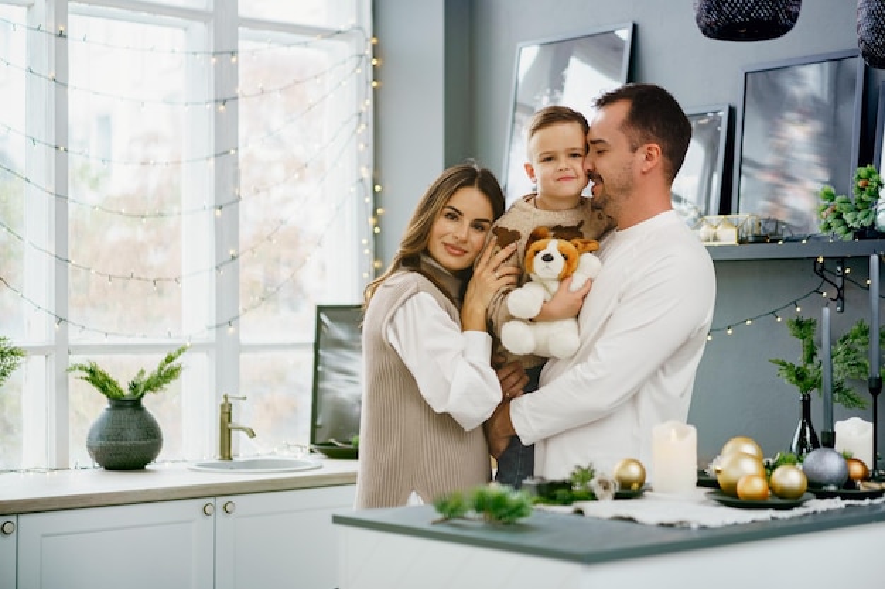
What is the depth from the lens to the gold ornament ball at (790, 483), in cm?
243.4
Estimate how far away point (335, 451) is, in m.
5.17
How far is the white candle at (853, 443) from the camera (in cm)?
285.4
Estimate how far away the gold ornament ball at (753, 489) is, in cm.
242.8
